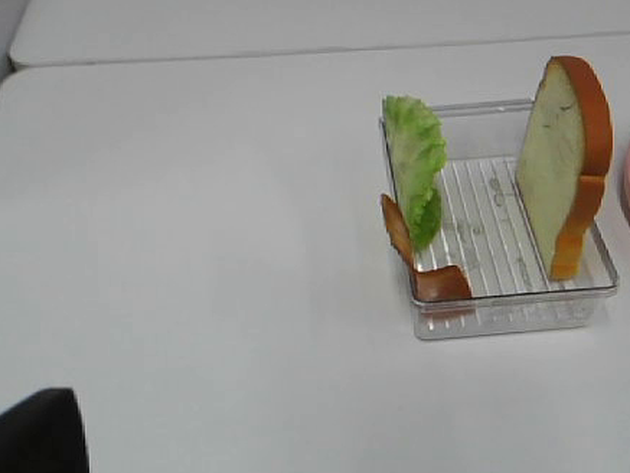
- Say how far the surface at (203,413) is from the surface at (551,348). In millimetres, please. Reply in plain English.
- The Euclidean distance from the surface at (203,413) to the surface at (551,348) measures 229 mm.
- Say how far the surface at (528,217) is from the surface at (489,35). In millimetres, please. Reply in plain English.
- The Euclidean distance from the surface at (528,217) to the surface at (489,35) measures 250 mm.
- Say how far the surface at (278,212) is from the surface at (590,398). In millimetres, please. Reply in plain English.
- The Euclidean distance from the surface at (278,212) to the surface at (590,398) measures 263 mm.
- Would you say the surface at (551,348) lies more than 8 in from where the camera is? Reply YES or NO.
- YES
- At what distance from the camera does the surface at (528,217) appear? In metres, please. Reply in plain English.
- The camera sees the surface at (528,217) at a depth of 0.537 m.
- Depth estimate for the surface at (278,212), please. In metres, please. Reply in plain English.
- The camera is separated from the surface at (278,212) by 0.557 m.
